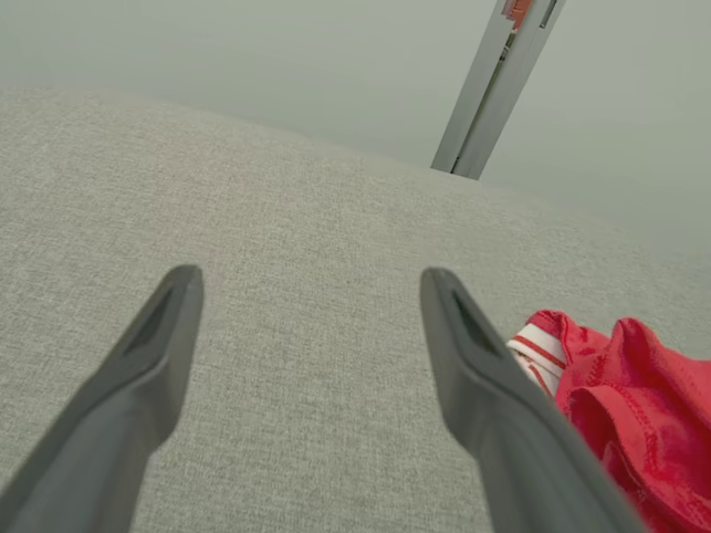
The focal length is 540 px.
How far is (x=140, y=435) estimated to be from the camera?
0.236 ft

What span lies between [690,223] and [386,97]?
1.644 feet

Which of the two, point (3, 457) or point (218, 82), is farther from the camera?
point (218, 82)

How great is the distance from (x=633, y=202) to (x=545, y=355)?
25.97 inches

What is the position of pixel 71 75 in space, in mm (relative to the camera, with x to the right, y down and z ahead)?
(-397, -270, 706)

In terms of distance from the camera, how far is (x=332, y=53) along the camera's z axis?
2.299 ft

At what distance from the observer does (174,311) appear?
85mm

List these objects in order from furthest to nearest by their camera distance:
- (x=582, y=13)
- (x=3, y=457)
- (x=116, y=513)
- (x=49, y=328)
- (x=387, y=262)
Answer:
1. (x=582, y=13)
2. (x=387, y=262)
3. (x=49, y=328)
4. (x=3, y=457)
5. (x=116, y=513)

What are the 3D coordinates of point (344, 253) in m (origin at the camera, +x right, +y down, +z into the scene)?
(-0.006, -0.008, 0.315)

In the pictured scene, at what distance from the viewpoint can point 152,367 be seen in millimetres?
76

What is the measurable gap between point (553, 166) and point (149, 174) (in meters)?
0.63

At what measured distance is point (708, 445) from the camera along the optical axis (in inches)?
7.94

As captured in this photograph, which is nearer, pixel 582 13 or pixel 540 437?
pixel 540 437

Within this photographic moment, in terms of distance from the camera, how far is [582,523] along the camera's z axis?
65 millimetres

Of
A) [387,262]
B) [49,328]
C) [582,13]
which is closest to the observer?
[49,328]

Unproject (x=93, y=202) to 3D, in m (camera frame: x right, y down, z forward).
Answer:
(-0.148, -0.036, 0.289)

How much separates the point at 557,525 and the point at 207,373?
179 millimetres

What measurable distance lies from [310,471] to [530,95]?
0.67 m

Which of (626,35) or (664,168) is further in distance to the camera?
(664,168)

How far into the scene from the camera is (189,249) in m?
0.28

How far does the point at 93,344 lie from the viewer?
0.22 metres

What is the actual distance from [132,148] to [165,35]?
1.352 feet

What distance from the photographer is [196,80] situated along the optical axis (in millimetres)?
715
